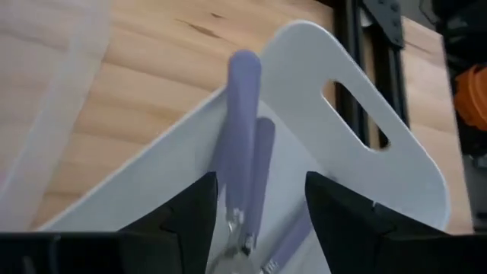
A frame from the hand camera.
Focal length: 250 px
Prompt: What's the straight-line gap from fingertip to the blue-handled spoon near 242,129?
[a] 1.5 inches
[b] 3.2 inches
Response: [a] 1.5 inches

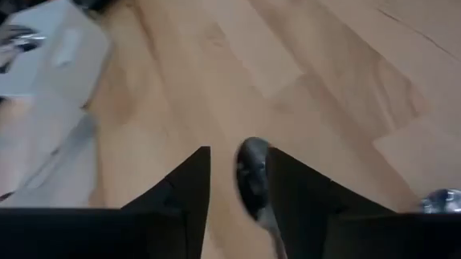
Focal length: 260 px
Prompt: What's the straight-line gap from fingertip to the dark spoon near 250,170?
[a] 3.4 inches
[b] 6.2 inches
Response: [a] 3.4 inches

